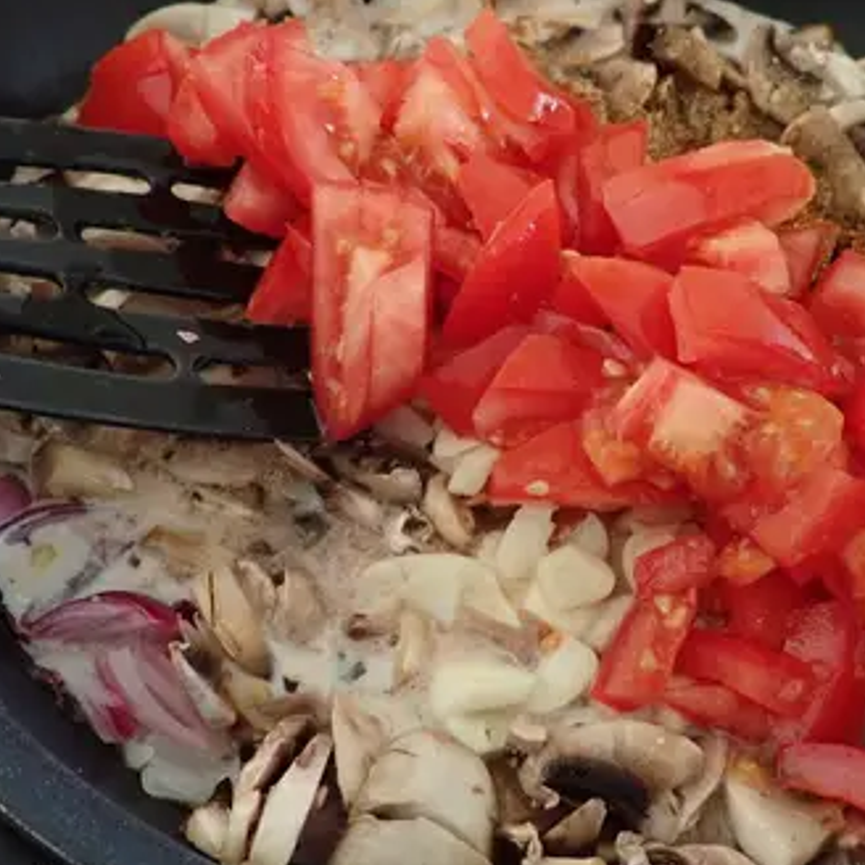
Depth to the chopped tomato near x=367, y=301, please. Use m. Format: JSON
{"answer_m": 0.463}

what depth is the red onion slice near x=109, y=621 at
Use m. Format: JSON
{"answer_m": 0.465}

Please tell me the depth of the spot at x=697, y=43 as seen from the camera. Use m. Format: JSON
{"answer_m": 0.549}

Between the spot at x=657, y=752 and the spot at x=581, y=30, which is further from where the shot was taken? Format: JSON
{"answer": "spot at x=581, y=30"}

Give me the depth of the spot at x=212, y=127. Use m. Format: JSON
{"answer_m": 0.488}

